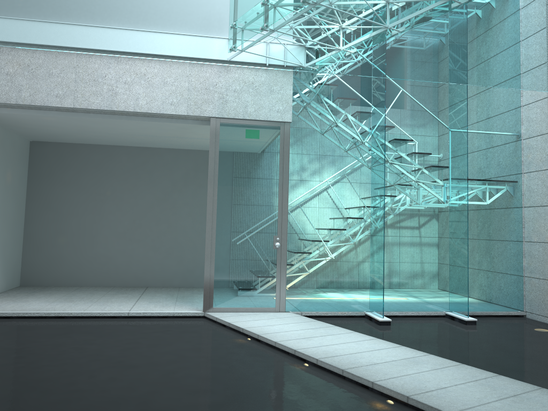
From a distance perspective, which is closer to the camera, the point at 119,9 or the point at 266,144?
the point at 119,9

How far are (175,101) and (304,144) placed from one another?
1.45 m

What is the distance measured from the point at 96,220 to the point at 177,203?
3.76ft

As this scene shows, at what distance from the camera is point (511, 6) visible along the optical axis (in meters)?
2.25

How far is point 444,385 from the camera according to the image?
2.78m

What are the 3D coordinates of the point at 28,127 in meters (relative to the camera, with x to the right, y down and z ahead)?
(-2.93, -0.74, 5.65)

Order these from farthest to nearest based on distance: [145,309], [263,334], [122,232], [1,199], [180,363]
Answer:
[122,232], [1,199], [145,309], [263,334], [180,363]

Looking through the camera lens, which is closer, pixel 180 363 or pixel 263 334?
pixel 180 363

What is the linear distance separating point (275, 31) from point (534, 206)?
15.1 feet

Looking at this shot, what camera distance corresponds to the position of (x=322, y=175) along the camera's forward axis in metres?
5.22

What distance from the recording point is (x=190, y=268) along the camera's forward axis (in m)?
6.85

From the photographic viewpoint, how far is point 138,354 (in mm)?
3462

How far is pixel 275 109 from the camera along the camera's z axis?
16.9 feet

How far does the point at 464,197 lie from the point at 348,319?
1.81 metres

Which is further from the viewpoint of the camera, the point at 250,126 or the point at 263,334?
the point at 250,126

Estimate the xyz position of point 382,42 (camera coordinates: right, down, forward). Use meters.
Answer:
(0.49, -0.66, 2.13)

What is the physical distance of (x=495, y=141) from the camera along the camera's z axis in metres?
5.61

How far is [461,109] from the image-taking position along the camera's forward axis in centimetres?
527

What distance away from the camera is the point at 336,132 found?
5288 mm

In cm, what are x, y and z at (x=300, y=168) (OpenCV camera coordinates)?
(29, -22, 519)

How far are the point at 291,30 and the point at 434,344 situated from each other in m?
3.09

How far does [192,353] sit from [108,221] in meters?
3.70

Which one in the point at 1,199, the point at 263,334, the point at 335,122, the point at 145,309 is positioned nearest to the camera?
the point at 263,334
